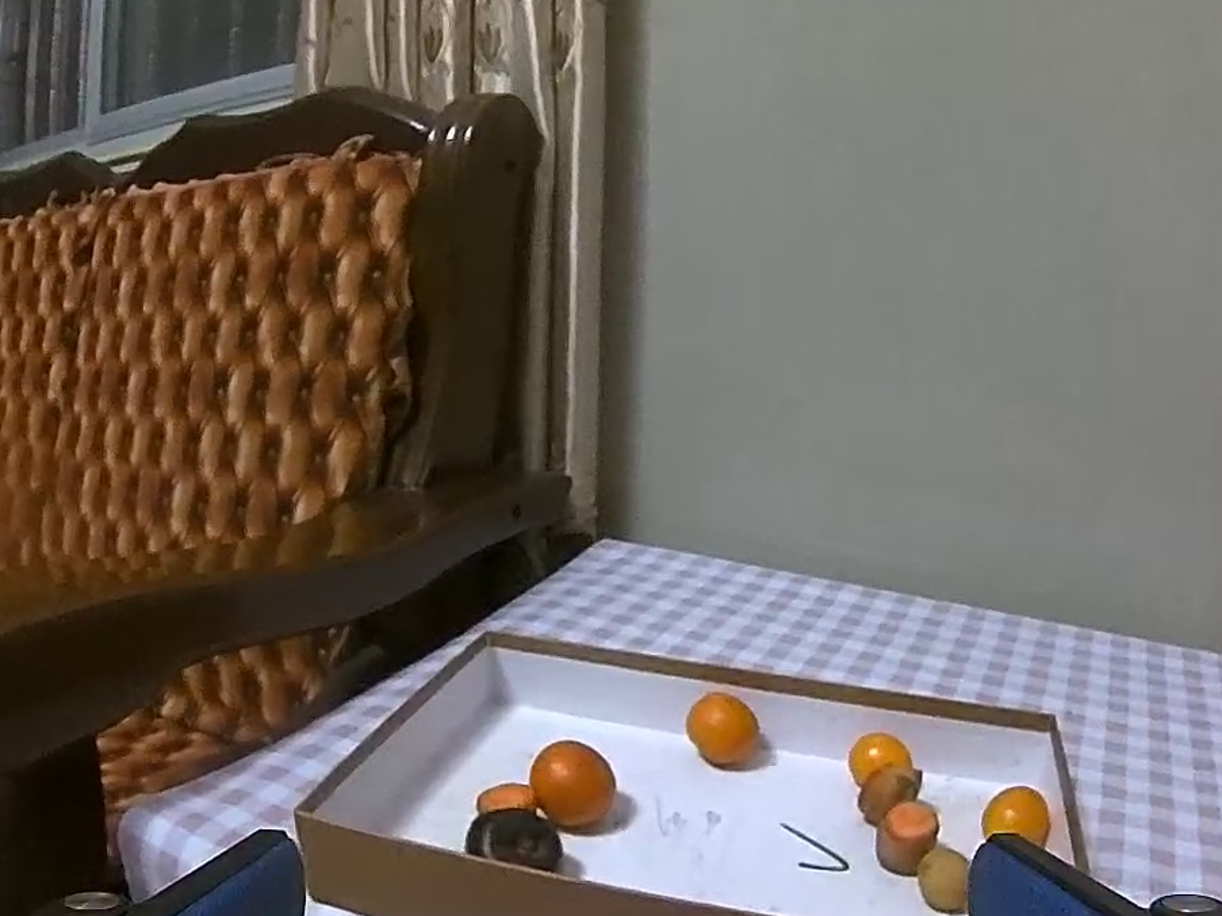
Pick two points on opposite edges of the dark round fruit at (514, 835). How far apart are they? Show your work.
Actual size ≈ 4.0 cm
Edges: (469, 826), (561, 846)
Apparent size = √((561 − 469)² + (846 − 826)²) = 94 px
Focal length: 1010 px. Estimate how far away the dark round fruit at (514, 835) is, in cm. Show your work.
Distance = focal length × actual size / apparent size = 1010 × 4.0 / 94 = 43.0 cm
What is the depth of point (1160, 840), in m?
0.47
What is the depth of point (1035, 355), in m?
0.75
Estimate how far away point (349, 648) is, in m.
0.78
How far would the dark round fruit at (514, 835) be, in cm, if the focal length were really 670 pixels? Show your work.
Distance = focal length × actual size / apparent size = 670 × 4.0 / 94 = 28.5 cm
